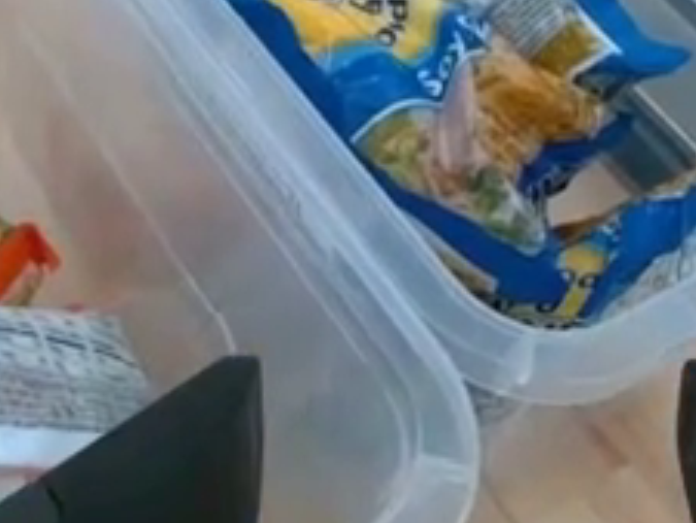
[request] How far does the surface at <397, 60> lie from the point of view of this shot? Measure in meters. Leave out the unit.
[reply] 0.263
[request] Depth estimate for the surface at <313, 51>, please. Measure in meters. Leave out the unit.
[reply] 0.250
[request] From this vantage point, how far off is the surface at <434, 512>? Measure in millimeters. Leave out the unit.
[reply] 164
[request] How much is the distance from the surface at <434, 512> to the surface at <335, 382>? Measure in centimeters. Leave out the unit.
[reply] 3.9
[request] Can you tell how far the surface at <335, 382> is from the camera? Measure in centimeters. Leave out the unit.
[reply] 19.5
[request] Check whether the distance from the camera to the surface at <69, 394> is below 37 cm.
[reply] Yes
